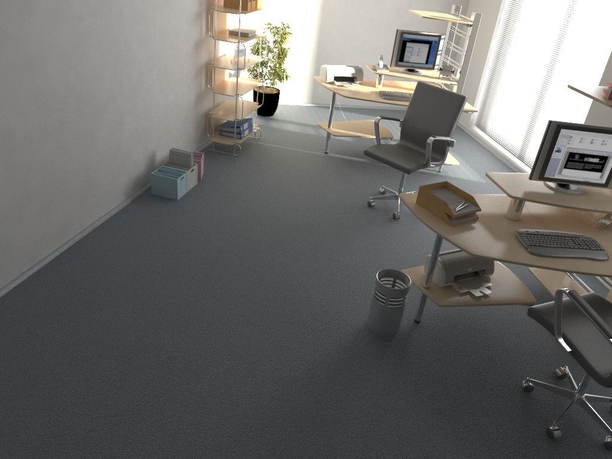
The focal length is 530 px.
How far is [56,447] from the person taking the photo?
93.5 inches

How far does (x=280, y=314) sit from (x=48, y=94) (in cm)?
196

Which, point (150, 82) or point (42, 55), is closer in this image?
point (42, 55)

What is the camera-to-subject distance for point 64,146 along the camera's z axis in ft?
11.4

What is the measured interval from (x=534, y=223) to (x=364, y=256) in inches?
50.5

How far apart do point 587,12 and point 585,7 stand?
2.6 inches

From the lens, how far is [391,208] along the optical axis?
4783 millimetres

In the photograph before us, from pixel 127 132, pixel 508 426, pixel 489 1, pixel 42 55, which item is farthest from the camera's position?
pixel 489 1

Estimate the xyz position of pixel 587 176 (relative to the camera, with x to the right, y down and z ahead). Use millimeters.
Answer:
(1701, -319, 3199)

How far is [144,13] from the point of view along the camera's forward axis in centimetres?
400

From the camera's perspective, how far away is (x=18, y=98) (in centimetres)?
302

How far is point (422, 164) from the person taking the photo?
4.35 meters

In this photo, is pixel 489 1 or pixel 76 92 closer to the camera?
pixel 76 92

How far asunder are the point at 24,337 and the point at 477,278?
2.72m

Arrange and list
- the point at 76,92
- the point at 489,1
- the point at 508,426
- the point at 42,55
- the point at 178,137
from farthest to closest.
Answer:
1. the point at 489,1
2. the point at 178,137
3. the point at 76,92
4. the point at 42,55
5. the point at 508,426

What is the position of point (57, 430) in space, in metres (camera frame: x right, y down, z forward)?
(-1.15, 0.93, 2.45)

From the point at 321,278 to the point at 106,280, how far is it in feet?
4.71

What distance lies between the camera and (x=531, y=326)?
138 inches

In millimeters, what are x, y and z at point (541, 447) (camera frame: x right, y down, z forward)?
(1183, 1093, 2659)

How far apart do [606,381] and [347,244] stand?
6.98 feet

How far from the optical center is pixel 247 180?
4.98m

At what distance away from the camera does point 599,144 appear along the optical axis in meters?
3.10
